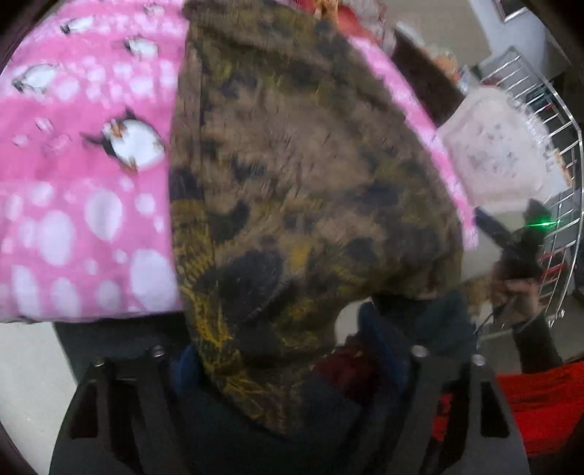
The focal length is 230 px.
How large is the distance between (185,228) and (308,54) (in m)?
0.31

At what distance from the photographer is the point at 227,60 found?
0.494ft

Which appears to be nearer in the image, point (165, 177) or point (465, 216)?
point (165, 177)

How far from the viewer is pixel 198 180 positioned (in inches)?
4.11

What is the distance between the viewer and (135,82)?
0.10m

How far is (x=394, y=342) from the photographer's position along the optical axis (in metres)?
0.08

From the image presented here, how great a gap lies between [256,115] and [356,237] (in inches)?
4.51

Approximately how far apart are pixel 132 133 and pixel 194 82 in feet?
0.23

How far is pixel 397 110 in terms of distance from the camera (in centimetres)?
35.3

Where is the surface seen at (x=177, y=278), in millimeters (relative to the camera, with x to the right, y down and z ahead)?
(-46, 14, 85)

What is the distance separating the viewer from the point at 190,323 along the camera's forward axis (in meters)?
0.08

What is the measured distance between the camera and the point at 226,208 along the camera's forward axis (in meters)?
0.11

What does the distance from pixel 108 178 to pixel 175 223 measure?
0.143ft

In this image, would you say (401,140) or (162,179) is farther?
(401,140)

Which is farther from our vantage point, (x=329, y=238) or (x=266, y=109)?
(x=266, y=109)

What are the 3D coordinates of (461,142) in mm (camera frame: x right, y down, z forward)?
(643, -379, 580)

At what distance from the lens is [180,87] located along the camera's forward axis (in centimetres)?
11.7
